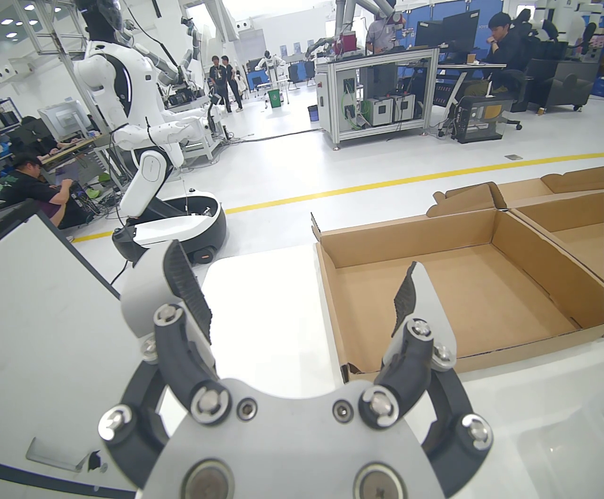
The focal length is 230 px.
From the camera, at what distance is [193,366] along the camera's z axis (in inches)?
2.68

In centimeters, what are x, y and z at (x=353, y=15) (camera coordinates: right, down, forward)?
(65.4, -263.0, 232.3)

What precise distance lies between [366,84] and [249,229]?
2.462 metres

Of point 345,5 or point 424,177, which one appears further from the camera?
point 345,5

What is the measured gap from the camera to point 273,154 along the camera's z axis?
307.4 cm

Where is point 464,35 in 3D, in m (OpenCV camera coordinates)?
(1.684, -2.149, 1.998)

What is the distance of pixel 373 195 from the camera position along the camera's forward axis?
1907 millimetres

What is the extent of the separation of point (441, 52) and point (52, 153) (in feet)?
15.761

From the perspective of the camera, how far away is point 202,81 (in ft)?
12.974

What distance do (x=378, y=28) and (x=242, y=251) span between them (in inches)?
125.31

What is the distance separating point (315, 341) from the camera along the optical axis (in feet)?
1.094

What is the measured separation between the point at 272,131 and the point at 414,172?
283.3cm

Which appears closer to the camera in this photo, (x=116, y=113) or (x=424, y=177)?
(x=116, y=113)

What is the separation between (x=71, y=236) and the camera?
2342mm

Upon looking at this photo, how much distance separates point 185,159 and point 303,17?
3.874m

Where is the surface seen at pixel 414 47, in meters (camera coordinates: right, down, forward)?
(1.359, -2.318, 2.389)

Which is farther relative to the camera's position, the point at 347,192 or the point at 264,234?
the point at 347,192

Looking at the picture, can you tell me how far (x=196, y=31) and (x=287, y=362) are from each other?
4.613 m

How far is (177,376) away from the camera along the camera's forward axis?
0.065 metres

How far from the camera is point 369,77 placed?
2673mm

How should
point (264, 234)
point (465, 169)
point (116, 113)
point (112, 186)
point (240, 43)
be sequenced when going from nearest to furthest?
point (116, 113) < point (264, 234) < point (465, 169) < point (112, 186) < point (240, 43)

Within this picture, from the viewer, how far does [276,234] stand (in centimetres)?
174.1

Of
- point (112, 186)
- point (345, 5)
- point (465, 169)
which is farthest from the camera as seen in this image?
point (112, 186)
